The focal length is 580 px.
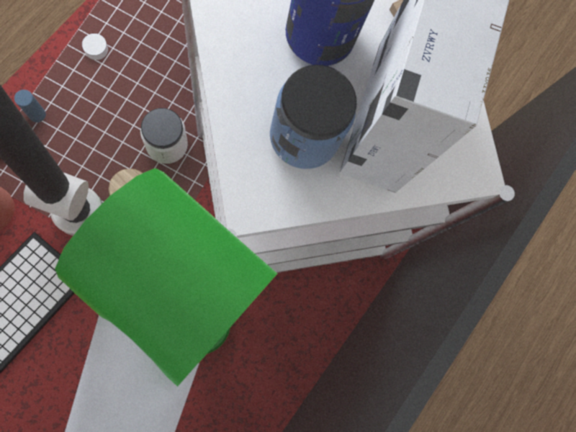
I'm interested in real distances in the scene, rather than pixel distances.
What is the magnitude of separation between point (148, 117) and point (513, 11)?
1.801 metres

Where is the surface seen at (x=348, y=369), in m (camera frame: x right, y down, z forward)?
(0.095, 0.242, 0.917)

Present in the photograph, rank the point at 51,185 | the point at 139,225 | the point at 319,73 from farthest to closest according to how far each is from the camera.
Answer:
the point at 51,185, the point at 319,73, the point at 139,225

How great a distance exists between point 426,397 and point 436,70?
0.341m

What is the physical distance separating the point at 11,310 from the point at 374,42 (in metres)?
0.776

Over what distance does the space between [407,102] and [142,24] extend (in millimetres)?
891

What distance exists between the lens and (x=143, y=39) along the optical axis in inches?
45.92

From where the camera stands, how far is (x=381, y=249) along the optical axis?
111.4 centimetres

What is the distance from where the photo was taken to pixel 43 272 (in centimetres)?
104.2

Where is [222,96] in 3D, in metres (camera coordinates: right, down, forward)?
(-0.071, -0.129, 0.629)

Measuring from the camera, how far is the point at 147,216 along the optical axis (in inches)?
11.84

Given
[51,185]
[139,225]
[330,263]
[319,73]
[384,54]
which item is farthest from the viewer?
[330,263]

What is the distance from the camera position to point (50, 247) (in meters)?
1.053

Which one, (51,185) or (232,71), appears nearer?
(232,71)

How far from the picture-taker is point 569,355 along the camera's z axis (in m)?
2.025

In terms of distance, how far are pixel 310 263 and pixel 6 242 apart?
22.00 inches

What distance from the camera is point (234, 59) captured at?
2.099 ft

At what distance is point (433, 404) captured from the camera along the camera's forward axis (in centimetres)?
193.9

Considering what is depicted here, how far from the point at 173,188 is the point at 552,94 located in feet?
2.639

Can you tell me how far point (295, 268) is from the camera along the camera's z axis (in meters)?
1.089

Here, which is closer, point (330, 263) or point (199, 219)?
point (199, 219)

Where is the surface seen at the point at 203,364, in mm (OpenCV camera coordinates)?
(-154, 270, 1054)
